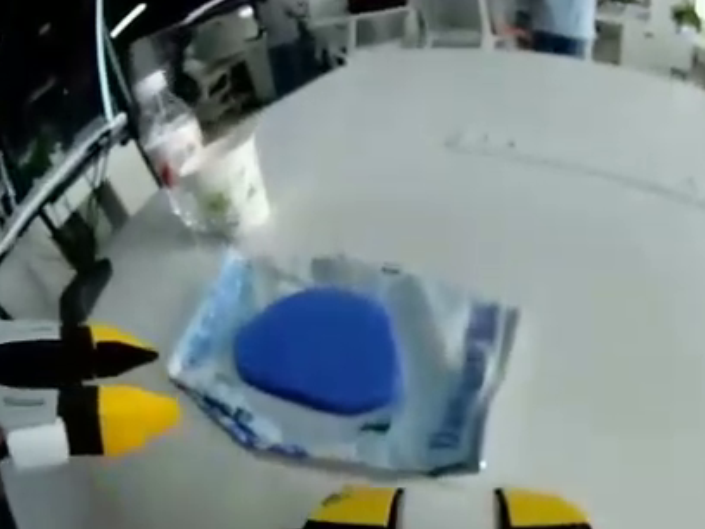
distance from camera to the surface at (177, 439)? Approximately 20 centimeters.
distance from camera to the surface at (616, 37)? Approximately 184 centimeters.
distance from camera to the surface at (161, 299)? Approximately 31 centimeters.
